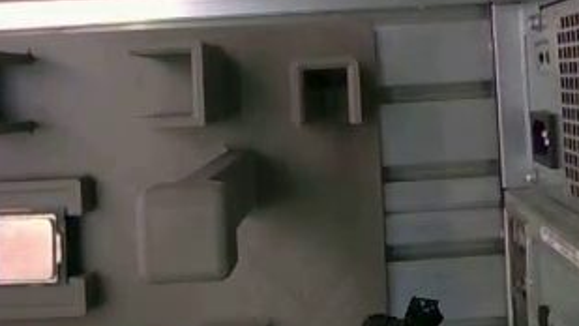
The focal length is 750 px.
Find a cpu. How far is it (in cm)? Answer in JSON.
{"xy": [23, 246], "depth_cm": 35.2}
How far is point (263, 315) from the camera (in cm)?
36.7
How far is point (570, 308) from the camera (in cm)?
26.3
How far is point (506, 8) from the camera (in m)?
0.369
